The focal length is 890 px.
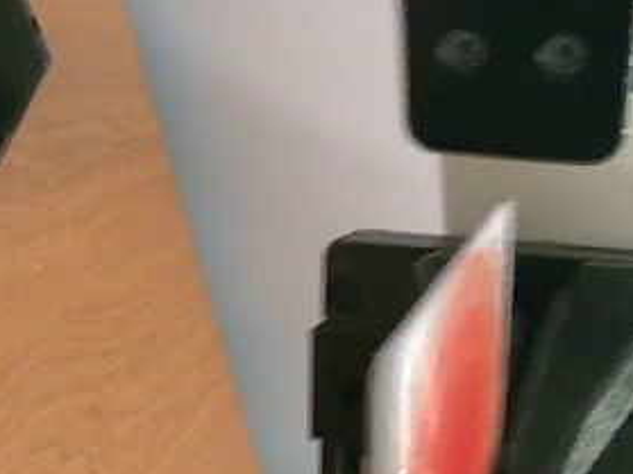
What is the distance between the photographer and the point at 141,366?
0.610 meters

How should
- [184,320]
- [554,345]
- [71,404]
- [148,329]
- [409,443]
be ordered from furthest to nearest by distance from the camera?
[184,320] > [148,329] > [71,404] > [554,345] > [409,443]

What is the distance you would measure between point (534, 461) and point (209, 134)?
2.352ft

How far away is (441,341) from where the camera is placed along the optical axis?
0.081 m

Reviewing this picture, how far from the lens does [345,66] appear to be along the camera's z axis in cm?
78.8

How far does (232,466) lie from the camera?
28.98 inches

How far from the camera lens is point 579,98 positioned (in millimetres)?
165

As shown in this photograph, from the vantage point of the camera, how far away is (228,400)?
2.513 feet

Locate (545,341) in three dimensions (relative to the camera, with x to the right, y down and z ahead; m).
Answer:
(0.037, 0.017, 0.140)

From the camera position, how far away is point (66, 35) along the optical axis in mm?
635

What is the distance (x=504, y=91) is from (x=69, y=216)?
44.0cm

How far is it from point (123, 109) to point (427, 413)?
0.651 m

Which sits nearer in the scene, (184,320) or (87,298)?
(87,298)

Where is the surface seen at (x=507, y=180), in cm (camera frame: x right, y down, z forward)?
(4.0, -1.2, 18.7)

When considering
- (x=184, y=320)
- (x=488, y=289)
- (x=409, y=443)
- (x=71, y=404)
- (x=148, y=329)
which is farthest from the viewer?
(x=184, y=320)

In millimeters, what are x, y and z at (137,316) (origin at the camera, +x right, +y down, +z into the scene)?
(-126, 57, 628)

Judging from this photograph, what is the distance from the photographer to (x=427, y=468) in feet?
0.262

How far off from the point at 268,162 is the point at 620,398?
685mm

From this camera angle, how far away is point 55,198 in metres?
0.551

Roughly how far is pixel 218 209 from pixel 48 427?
0.370 metres

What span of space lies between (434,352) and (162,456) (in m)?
0.557

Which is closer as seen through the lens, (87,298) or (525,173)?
(525,173)
